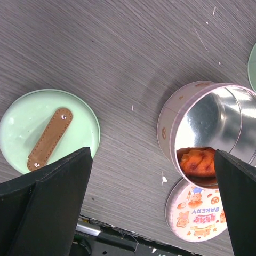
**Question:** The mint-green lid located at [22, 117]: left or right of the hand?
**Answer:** Left.

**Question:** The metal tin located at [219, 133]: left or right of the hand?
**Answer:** Right.

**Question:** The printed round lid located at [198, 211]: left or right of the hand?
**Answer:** Right.

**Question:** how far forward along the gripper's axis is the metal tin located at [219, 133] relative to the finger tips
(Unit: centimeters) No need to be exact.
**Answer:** About 12 centimeters.

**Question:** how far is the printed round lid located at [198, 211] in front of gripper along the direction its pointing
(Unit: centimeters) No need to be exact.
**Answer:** About 3 centimeters.

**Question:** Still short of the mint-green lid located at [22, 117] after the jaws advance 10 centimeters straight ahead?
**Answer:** No.

